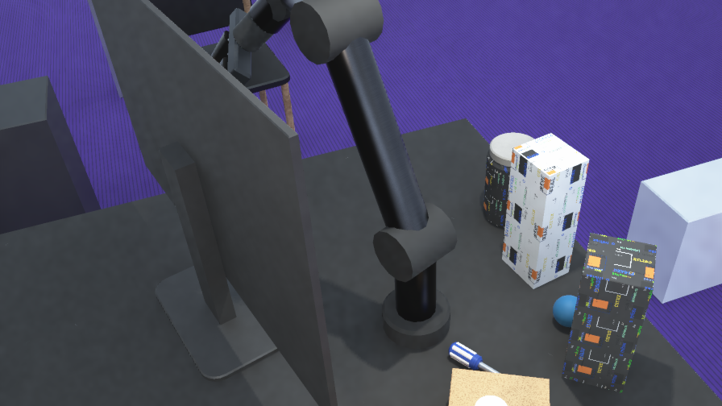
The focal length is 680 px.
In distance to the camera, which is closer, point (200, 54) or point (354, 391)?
point (200, 54)

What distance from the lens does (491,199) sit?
105.7 centimetres

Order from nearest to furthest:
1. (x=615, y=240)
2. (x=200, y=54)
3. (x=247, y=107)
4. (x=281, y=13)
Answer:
(x=247, y=107)
(x=200, y=54)
(x=615, y=240)
(x=281, y=13)

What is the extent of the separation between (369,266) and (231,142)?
1.492 ft

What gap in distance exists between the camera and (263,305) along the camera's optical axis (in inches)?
30.91

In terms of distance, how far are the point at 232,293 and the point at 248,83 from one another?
155.9 cm

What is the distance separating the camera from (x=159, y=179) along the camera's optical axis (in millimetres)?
1061

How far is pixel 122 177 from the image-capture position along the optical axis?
2.823 meters

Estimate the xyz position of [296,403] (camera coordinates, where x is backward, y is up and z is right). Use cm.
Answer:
(-85.3, -25.3, -8.2)

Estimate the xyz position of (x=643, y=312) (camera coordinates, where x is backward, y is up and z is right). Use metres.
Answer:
(-0.743, -0.121, 0.310)

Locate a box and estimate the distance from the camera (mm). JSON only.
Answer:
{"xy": [609, 311], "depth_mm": 760}

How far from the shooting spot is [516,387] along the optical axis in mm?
787

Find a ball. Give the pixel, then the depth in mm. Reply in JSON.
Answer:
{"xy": [565, 310], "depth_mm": 896}

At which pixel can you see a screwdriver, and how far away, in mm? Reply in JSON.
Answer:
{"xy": [468, 358], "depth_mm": 867}

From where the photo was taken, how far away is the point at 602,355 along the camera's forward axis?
80.7 cm

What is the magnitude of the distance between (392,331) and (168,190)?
411mm

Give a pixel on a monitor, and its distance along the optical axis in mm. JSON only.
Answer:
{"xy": [223, 202], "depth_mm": 751}

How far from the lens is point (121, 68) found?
0.965m

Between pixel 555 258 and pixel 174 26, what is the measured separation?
1.974 feet

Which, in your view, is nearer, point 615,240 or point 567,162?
point 615,240

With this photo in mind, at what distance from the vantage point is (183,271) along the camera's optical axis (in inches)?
40.80
